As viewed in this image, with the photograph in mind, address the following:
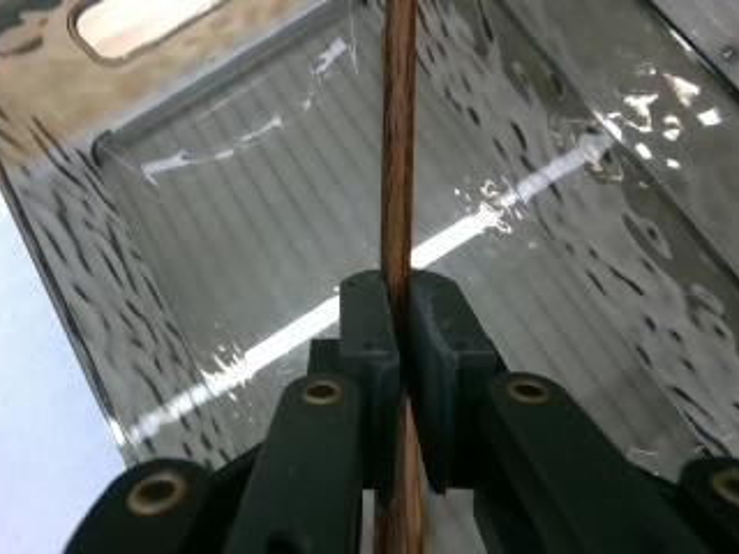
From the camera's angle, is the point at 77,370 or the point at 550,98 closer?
the point at 550,98

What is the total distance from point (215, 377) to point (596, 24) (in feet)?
0.609

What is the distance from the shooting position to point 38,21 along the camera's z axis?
6.86 inches

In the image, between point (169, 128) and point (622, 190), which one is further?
point (169, 128)

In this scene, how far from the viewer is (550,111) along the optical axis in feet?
0.511

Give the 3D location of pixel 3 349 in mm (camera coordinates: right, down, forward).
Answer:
(-163, 32, 216)

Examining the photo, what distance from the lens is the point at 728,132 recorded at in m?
0.139

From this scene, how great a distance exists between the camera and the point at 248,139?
227mm

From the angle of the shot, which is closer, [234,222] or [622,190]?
[622,190]

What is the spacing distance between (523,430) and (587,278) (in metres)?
0.153

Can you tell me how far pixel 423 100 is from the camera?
22.1 centimetres

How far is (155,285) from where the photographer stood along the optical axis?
215mm

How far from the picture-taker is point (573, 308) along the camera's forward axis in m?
0.197

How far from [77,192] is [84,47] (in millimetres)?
57

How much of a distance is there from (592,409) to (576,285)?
4.7cm

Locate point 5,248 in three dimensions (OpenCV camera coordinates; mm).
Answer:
(-170, -13, 227)

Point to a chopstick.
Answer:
(398, 139)

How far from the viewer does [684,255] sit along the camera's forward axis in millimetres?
137
